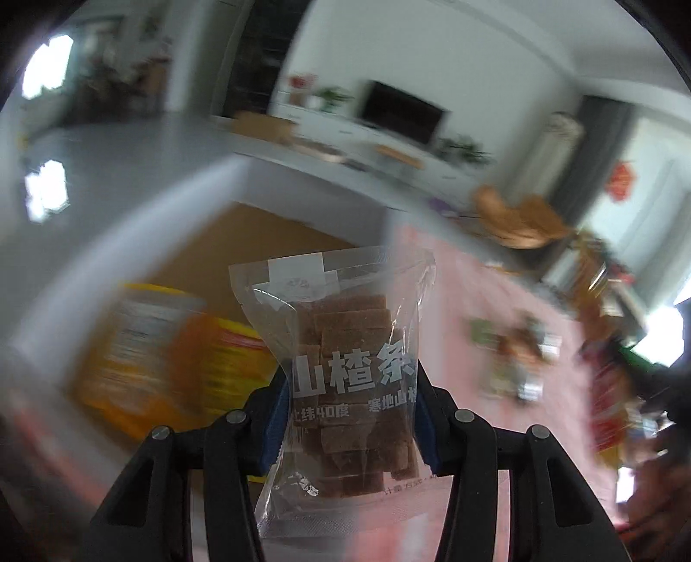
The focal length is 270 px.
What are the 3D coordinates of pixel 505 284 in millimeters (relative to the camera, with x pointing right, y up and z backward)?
(424, 35, -638)

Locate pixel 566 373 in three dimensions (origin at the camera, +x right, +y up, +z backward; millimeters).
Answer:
(533, -187, -473)

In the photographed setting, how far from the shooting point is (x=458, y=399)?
0.325m

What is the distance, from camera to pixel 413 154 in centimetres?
240.8

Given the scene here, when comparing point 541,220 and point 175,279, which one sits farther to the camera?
point 541,220

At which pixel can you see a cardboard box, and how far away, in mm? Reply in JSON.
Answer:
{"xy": [268, 242], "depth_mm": 393}

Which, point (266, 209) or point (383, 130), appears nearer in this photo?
point (266, 209)

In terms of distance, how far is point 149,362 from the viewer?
0.190 metres

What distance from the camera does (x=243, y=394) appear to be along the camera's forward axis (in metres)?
0.218

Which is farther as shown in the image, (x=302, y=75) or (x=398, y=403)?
(x=302, y=75)

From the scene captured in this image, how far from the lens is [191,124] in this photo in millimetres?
2190

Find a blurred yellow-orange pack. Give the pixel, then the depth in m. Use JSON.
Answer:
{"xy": [151, 359], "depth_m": 0.194}

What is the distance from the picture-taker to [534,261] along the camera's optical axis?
2.318 meters

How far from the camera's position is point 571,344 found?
0.583m

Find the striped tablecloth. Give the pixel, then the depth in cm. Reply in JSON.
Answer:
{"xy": [467, 302], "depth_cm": 49.6}

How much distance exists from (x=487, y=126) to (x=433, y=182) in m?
0.952

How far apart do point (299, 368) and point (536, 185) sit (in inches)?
120.92

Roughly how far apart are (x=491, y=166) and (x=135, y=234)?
3182 mm

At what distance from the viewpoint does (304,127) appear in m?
2.416

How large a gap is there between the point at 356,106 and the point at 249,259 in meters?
2.808
